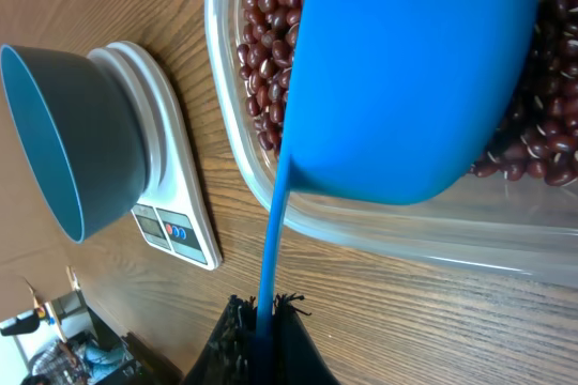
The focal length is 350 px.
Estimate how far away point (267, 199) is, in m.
0.139
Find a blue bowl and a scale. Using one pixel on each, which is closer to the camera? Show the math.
Blue bowl: pixel (74, 118), depth ≈ 23.3 cm
Scale: pixel (169, 210), depth ≈ 33.8 cm
Depths: 23.3 < 33.8
Answer: blue bowl
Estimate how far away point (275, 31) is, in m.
0.124
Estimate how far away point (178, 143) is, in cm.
29.0
